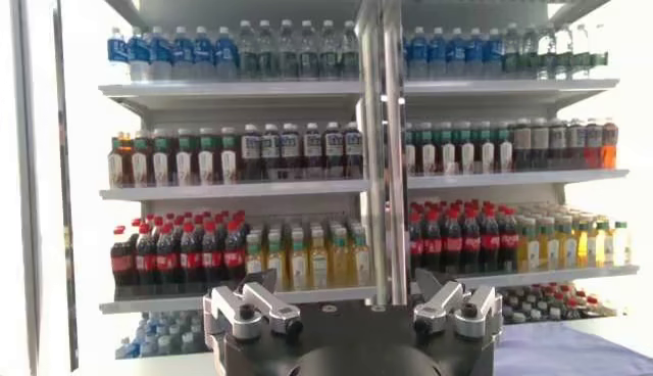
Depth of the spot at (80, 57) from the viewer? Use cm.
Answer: 164.2 cm
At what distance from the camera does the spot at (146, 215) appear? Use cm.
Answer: 141.5 cm
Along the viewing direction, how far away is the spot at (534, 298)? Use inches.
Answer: 51.4 in
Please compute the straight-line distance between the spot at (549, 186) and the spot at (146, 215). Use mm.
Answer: 1832 mm
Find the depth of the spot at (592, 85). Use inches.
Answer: 48.6 in
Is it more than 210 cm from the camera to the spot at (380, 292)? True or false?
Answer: false
